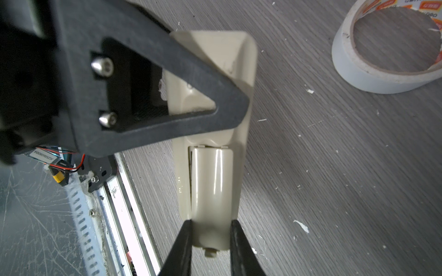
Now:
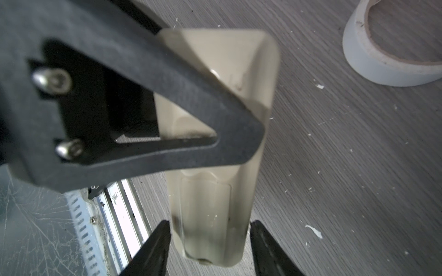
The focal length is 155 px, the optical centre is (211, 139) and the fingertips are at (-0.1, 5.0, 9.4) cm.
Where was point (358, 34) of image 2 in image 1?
[344, 45]
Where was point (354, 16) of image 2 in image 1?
[341, 28]
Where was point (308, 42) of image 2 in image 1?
[301, 49]
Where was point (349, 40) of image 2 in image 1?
[337, 49]
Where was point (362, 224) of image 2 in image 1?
[346, 220]
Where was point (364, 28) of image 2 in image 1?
[350, 39]
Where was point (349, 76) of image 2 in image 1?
[337, 83]
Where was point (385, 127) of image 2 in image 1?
[367, 130]
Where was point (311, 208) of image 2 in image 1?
[299, 204]
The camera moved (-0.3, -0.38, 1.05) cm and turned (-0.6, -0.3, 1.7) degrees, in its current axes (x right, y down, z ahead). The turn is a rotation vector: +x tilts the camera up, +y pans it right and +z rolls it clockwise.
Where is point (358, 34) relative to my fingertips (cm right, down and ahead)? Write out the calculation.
Match in image 1: (344, 45)
Lens distortion: small
With the camera's turn undone = (344, 45) rotated by (0.6, 0.3, -1.7) degrees = (343, 38)
Shift in x = 343 - 358 = -15 px
Pixels from centre = 343 - 211 = 132 px
Depth = (focal length * move right - pixels from centre * move ahead) / shift = (155 * (-0.3) - 132 * 1.05) / (-15) = (-46.5 - 138.6) / (-15) = -185.1 / (-15) = 12.3 cm
Right of the camera: about 11.7 cm
Down from the camera: about -7.8 cm
From the fingertips = (right, down, depth) - fingertips = (11.7, -7.8, 12.3) - (-0.1, 5.0, 9.4) = (11.8, -12.8, 2.9) cm
Between the fingers? no
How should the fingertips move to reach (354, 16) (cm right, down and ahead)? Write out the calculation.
Match in image 1: (341, 28)
Lens distortion: small
With the camera's turn undone = (341, 28) rotated by (0.6, 0.3, -1.7) degrees = (340, 21)
Shift in x = 340 - 354 = -14 px
Pixels from centre = 340 - 211 = 129 px
Depth = (focal length * move right - pixels from centre * move ahead) / shift = (155 * (-0.3) - 129 * 1.05) / (-14) = (-46.5 - 135.45) / (-14) = -181.95 / (-14) = 13.0 cm
Right of the camera: about 12.1 cm
Down from the camera: about -9.7 cm
From the fingertips = (right, down, depth) - fingertips = (12.1, -9.7, 13.0) - (-0.1, 5.0, 9.4) = (12.2, -14.7, 3.6) cm
Between the fingers? no
